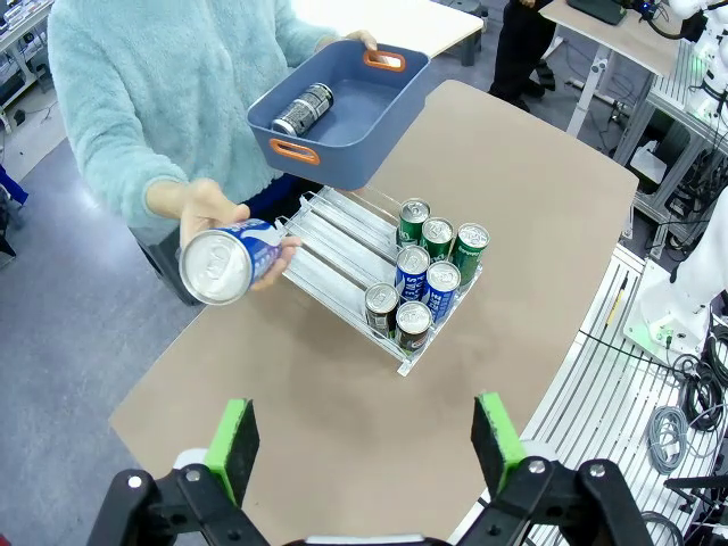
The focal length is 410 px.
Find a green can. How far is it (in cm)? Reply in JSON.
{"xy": [473, 239], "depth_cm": 62.5}
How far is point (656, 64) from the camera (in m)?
1.165
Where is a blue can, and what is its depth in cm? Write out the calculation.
Position in the image: (444, 275)
Edges: (425, 290), (455, 295)
Apparent size = √((455 - 425)² + (295 - 290)²) = 30 px
Physical size ≈ 4.6 cm
Distance = focal length × physical size / apparent size = 410 × 4.6 / 30 = 62.9 cm
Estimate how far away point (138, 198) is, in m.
0.465
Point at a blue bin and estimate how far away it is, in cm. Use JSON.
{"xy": [378, 88], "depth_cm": 68.6}
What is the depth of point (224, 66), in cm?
63.8
